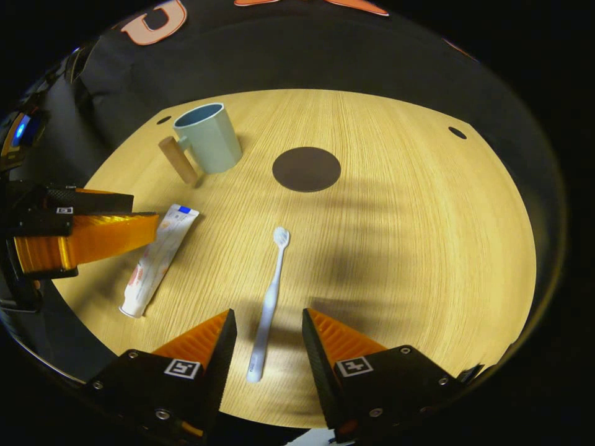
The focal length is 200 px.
Query: Is it the white toothbrush near (268,303) or the spot at pixel (267,122) that's closer to the camera?
Result: the white toothbrush near (268,303)
Query: Depth to the spot at pixel (292,144), please. Measure in millimeters.
Result: 298 millimetres
Query: how far between the white toothbrush near (268,303) and the spot at pixel (249,323)
Measure in millimeters.
Result: 31 millimetres
Query: Estimate the camera's range to the spot at pixel (378,207). Measure in millimeters.
Result: 229 millimetres
